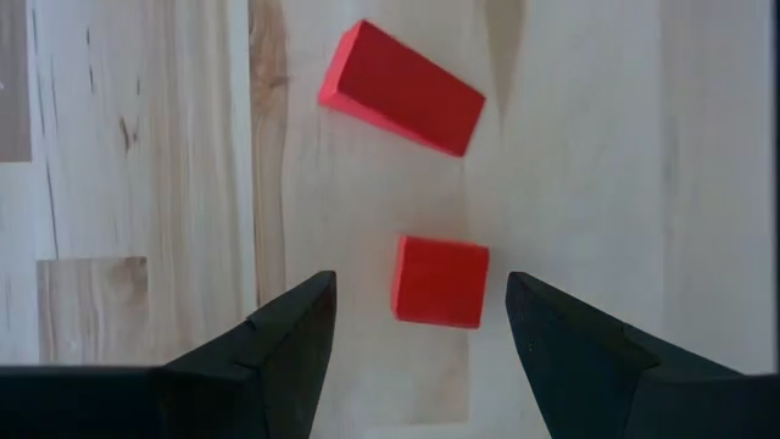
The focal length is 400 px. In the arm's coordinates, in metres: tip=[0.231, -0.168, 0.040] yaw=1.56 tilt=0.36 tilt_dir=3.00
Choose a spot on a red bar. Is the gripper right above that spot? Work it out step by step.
Red bar: pixel (402, 89)
Spot straight below the gripper: (417, 278)
Offset right in the picture ≈ -0.004 m
Offset up in the picture ≈ 0.071 m
Picture right, in the arm's axes = (cos(yaw), sin(yaw)) = (cos(1.56), sin(1.56)) = (0.011, 1.000)
Picture up, in the arm's axes = (-sin(yaw), cos(yaw)) = (-1.000, 0.011)
Move = offset right * picture right + offset up * picture up = -0.004 * (0.011, 1.000) + 0.071 * (-1.000, 0.011) = (-0.071, -0.003) m
New position = tip + move = (0.231, -0.168) + (-0.071, -0.003) = (0.160, -0.171) m
Length of the move = sqrt((-0.071)^2 + (-0.003)^2) = 0.071 m
Lined up (within 0.02 m)? 0.071 >= 0.02, so no
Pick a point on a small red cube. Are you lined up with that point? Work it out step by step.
Small red cube: pixel (440, 283)
Spot straight below the gripper: (417, 278)
Offset right in the picture ≈ 0.009 m
Offset up in the picture ≈ -0.003 m
Picture right, in the arm's axes = (cos(yaw), sin(yaw)) = (cos(1.56), sin(1.56)) = (0.011, 1.000)
Picture up, in the arm's axes = (-sin(yaw), cos(yaw)) = (-1.000, 0.011)
Move = offset right * picture right + offset up * picture up = 0.009 * (0.011, 1.000) + (-0.003) * (-1.000, 0.011) = (0.003, 0.009) m
New position = tip + move = (0.231, -0.168) + (0.003, 0.009) = (0.234, -0.159) m
Length of the move = sqrt(0.003^2 + 0.009^2) = 0.009 m
Lined up (within 0.02 m)? 0.009 < 0.02, so yes
